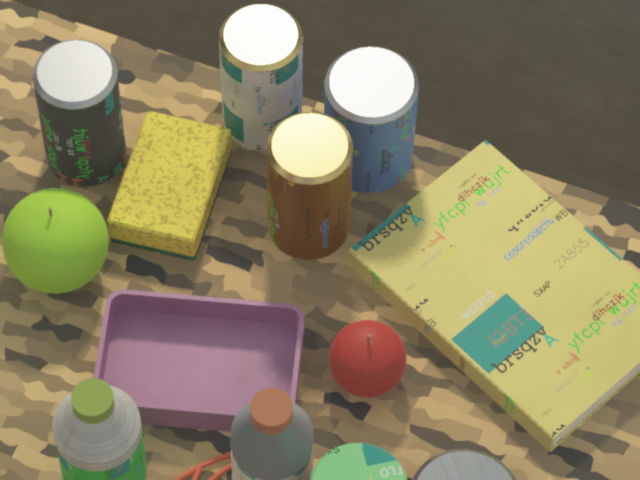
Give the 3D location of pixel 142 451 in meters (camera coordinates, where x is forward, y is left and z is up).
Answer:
(1.646, 0.130, -0.155)

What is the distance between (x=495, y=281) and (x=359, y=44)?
70.4 centimetres

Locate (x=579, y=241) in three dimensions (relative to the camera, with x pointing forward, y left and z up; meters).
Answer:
(1.784, -0.207, -0.001)

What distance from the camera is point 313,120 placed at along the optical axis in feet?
5.65

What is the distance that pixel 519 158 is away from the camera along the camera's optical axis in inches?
97.73

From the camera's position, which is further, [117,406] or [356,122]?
[356,122]

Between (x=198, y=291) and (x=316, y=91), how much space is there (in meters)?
0.78

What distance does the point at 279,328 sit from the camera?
69.43 inches

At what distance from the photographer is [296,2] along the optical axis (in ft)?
7.86

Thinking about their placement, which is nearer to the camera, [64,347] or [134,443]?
[134,443]

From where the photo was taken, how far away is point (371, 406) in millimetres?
1733

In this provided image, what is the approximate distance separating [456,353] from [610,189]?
773 millimetres

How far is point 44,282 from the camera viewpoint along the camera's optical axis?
5.694 ft

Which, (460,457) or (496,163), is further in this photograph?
(496,163)

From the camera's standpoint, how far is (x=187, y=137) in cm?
181.9

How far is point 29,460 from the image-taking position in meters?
1.71

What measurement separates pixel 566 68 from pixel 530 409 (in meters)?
0.69
